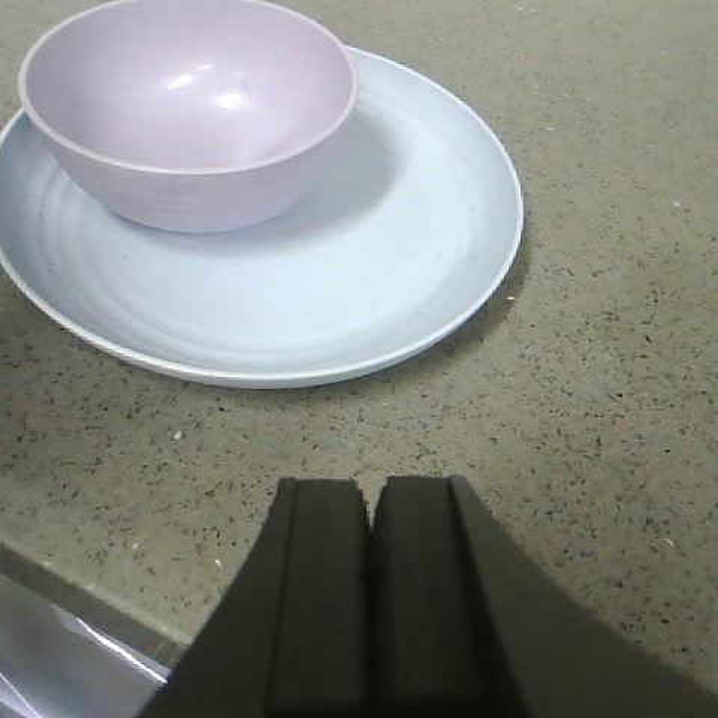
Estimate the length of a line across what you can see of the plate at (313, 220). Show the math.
Real size ~ 20.8 cm
Endpoints: (11, 276), (517, 183)
Size in the image = sqrt((517 - 11)**2 + (276 - 183)**2) = 514 px
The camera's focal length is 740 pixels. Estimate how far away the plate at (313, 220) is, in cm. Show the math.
Distance from the camera = focal length * real size / size in the image = 740 * 20.8 / 514 = 29.9 cm
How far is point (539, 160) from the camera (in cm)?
39.1
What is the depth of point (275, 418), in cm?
27.0
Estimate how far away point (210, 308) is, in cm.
29.3
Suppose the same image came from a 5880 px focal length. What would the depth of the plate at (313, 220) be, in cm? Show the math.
Distance from the camera = focal length * real size / size in the image = 5880 * 20.8 / 514 = 237.9 cm
